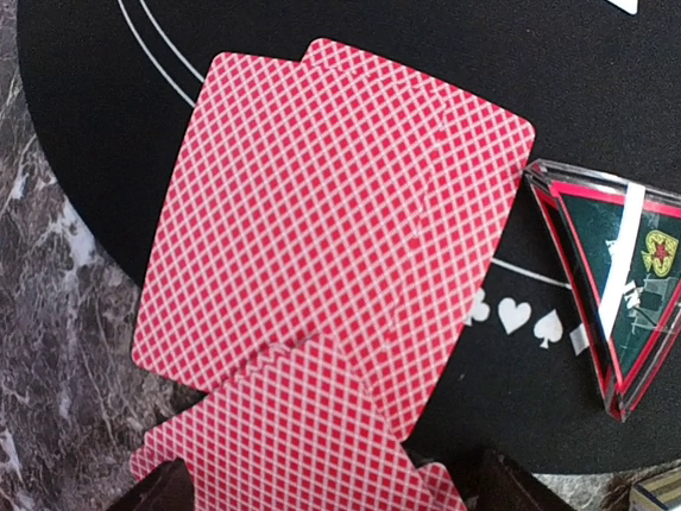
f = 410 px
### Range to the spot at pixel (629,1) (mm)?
95mm

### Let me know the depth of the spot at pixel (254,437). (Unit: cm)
9.1cm

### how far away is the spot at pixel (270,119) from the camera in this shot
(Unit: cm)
9.8cm

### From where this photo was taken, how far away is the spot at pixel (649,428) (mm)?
89mm

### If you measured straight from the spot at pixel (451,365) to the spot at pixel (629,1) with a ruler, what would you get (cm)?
13.2cm

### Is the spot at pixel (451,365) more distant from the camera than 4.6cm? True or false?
true

